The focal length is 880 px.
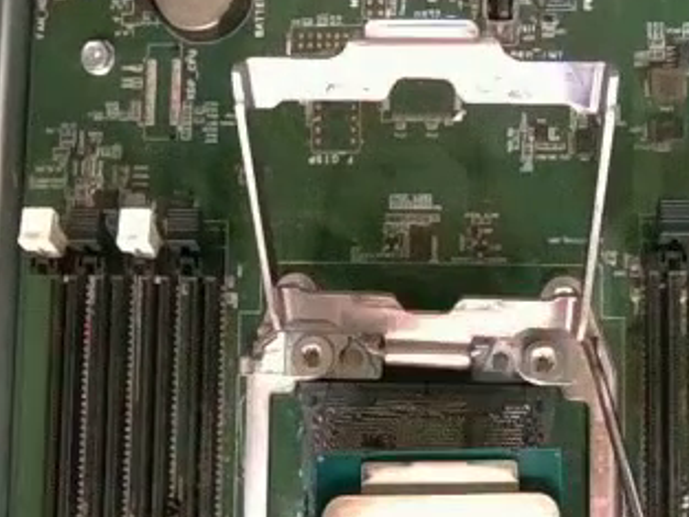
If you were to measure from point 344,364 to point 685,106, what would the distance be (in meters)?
0.088

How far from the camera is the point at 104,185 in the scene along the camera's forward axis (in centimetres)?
19.4

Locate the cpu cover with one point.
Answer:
(423,60)

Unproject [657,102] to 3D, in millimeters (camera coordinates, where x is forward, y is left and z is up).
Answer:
(176, -65, 32)

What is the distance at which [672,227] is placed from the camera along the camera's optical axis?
0.158 metres

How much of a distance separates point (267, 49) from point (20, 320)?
0.079 metres

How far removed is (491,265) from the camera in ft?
0.591

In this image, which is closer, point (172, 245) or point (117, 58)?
point (172, 245)

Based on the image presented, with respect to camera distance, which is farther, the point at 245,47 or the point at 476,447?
the point at 245,47

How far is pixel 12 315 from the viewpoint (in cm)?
19.4

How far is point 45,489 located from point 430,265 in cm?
9.5

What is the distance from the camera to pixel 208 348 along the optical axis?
0.613 feet

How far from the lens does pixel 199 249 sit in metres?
0.183

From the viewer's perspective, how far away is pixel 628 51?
17.8 cm

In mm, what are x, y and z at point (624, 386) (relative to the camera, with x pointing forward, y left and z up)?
(174, -56, -26)

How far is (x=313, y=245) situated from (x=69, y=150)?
0.194 ft

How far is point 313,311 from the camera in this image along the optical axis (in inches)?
7.08
